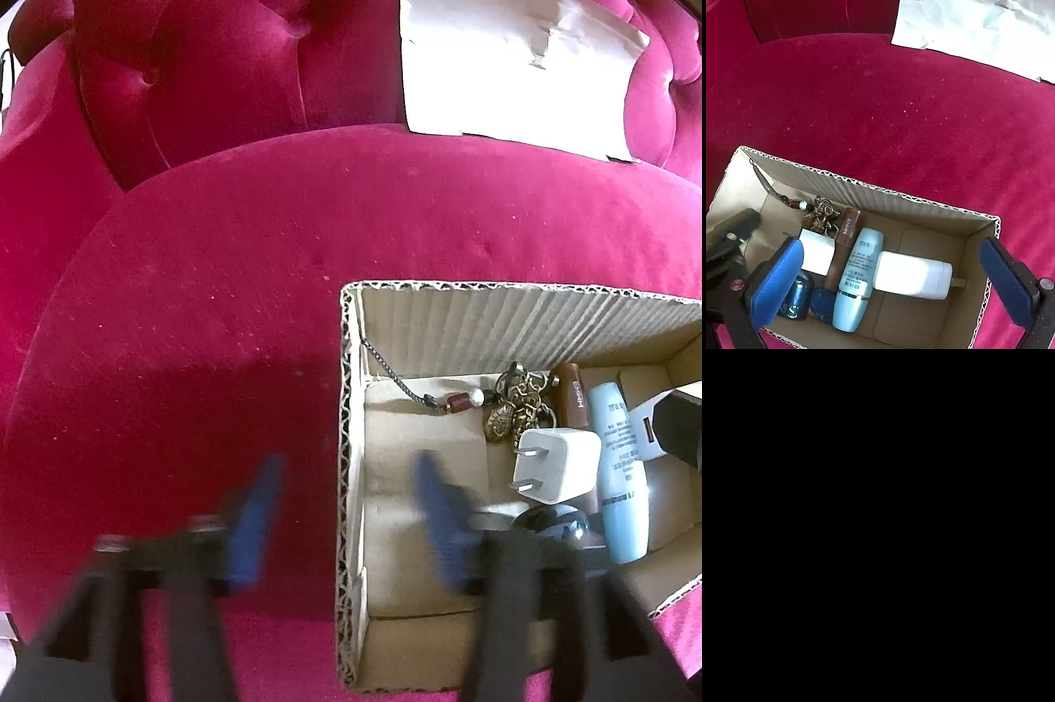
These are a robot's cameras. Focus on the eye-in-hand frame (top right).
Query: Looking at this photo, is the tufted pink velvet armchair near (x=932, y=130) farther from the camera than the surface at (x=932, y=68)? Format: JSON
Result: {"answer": false}
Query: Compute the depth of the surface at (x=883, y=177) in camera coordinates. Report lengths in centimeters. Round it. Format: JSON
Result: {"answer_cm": 20}
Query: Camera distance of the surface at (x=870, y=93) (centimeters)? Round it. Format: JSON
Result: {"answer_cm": 25}
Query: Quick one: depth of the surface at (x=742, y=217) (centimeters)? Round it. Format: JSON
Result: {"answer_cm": 16}
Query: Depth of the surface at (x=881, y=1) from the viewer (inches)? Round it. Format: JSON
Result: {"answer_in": 11}
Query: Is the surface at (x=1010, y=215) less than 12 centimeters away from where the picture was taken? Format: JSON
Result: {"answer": false}
